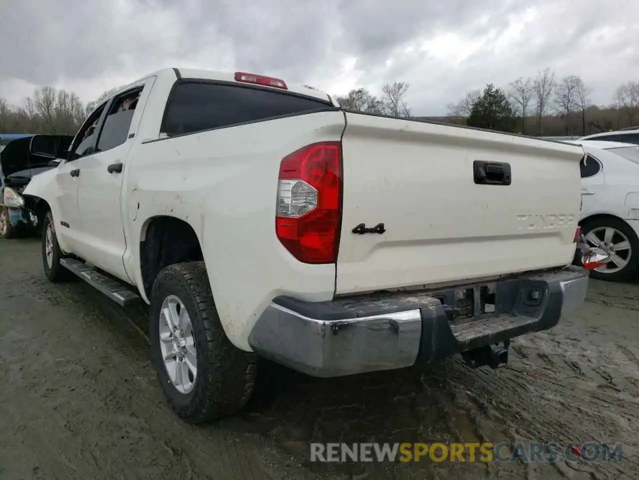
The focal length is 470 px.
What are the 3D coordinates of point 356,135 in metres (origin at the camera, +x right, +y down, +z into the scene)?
(0.15, -0.42, 1.89)

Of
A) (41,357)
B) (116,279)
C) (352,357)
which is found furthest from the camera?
(116,279)

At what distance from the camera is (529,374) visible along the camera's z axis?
3.22 metres

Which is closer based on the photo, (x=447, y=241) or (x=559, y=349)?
(x=447, y=241)

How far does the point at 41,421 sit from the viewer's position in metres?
2.56

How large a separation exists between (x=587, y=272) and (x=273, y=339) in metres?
2.12

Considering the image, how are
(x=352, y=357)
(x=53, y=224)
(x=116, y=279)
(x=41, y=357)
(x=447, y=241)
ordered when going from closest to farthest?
(x=352, y=357) → (x=447, y=241) → (x=41, y=357) → (x=116, y=279) → (x=53, y=224)

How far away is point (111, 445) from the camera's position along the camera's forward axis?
2.36 m

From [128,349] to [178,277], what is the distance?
1460mm

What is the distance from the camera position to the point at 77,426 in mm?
2520

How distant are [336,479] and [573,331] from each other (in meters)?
2.87

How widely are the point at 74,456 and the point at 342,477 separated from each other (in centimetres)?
128

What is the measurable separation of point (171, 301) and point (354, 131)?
144 centimetres

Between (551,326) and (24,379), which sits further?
(24,379)

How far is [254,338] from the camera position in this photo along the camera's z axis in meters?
1.99

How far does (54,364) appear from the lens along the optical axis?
129 inches

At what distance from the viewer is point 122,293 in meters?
3.37

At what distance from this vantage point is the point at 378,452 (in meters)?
2.32

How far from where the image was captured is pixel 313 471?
2.17 metres

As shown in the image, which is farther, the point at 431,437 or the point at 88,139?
the point at 88,139

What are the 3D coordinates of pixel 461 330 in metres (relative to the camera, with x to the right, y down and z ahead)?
(0.66, 0.42, 2.20)

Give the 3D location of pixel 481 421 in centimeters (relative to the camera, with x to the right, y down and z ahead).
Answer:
(89, 100, 260)

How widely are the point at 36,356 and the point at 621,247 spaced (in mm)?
5925
